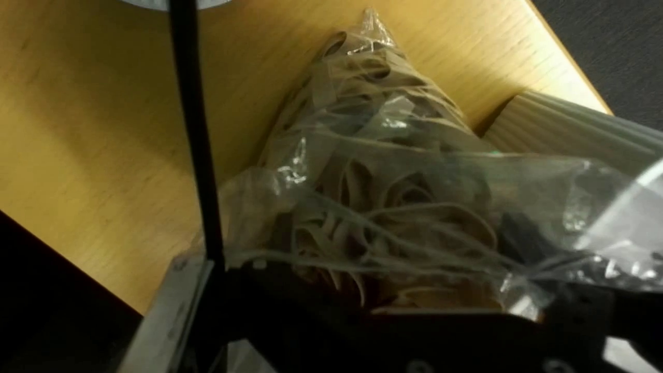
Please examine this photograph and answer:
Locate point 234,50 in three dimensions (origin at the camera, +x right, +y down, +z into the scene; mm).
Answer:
(-77, -109, 301)

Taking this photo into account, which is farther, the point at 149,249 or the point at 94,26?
the point at 149,249

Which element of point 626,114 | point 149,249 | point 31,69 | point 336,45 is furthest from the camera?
point 626,114

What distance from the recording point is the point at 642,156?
158 mm

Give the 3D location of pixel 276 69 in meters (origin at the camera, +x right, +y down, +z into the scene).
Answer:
(-0.044, -0.095, 0.305)

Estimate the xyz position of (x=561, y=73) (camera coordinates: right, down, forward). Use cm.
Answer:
(17.4, -8.7, 28.9)

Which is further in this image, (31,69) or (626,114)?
(626,114)

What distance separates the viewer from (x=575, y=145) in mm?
200

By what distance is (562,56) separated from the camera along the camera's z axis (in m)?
0.284

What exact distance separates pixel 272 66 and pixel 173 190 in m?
0.152

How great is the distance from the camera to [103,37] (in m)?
0.306

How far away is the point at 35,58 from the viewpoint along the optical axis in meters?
0.317

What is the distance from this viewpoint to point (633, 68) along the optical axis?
101.1 cm

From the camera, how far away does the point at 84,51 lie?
1.022ft

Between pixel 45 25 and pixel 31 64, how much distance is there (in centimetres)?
3.8

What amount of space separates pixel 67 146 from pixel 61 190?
49 mm

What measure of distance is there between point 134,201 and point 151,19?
0.167 meters

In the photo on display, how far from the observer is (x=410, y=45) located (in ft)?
0.949

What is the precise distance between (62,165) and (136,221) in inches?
3.27

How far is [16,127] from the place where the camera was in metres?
0.344

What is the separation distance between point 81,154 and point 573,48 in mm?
1137

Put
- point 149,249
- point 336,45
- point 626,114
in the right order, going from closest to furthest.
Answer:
point 336,45 → point 149,249 → point 626,114
